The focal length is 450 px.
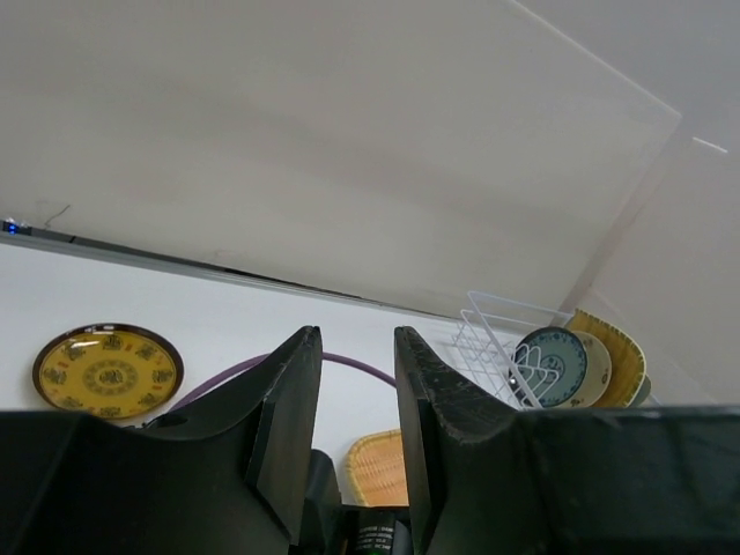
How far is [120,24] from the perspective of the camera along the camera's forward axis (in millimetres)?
557

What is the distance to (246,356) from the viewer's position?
63.2cm

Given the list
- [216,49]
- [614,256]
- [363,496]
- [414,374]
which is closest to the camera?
[414,374]

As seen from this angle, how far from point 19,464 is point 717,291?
101.4 cm

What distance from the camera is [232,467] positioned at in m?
0.064

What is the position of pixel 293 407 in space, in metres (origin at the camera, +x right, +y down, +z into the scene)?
(-0.019, 0.029, 0.106)

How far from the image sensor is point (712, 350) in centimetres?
80.7

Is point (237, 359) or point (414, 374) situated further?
point (237, 359)

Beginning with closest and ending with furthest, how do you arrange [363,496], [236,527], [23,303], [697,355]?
[236,527] → [363,496] → [23,303] → [697,355]

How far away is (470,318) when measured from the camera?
100.0 cm

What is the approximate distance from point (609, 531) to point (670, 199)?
107.7cm

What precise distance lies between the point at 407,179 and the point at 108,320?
1.670ft

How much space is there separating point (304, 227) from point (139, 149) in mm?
276

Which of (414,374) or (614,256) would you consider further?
(614,256)

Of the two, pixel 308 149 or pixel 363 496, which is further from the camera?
pixel 308 149

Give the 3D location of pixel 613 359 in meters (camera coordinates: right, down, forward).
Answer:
(0.408, 0.127, 0.764)

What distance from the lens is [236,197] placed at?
0.724 m

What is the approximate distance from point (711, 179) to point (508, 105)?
0.431 meters

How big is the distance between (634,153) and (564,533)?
104.1 cm

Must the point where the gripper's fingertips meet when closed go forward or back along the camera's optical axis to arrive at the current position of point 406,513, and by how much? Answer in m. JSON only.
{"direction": "forward", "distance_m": 0.170}

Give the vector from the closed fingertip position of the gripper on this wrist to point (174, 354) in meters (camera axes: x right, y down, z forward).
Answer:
(-0.244, 0.072, 0.415)

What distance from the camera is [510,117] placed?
2.549 feet

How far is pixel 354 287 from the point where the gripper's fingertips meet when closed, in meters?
0.742

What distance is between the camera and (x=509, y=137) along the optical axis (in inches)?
31.42

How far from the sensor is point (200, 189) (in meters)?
0.701

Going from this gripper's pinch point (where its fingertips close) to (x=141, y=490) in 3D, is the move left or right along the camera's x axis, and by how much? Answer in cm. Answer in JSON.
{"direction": "left", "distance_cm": 1.8}

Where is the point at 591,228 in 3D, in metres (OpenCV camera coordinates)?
(0.474, -0.121, 0.979)
